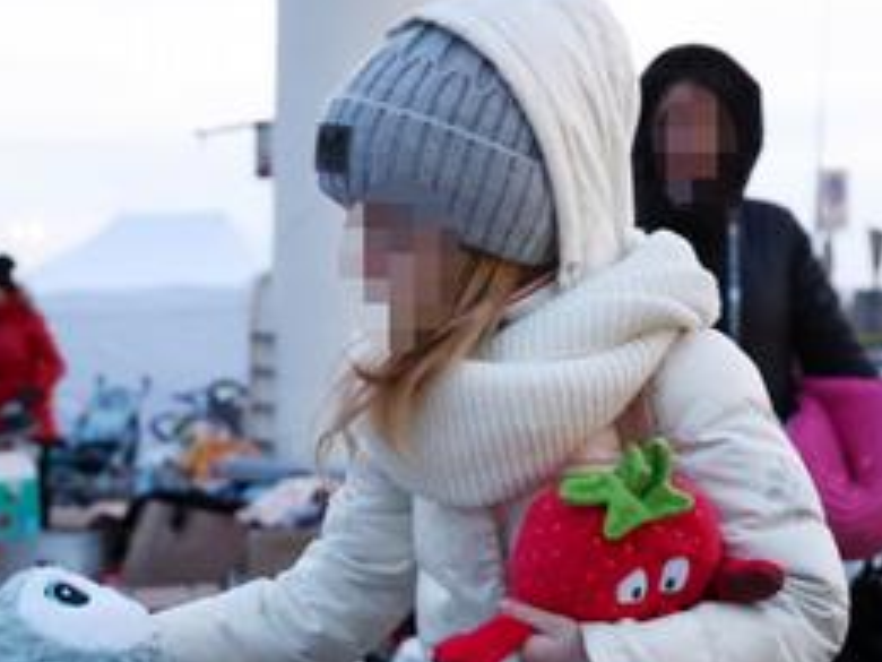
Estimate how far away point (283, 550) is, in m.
6.81
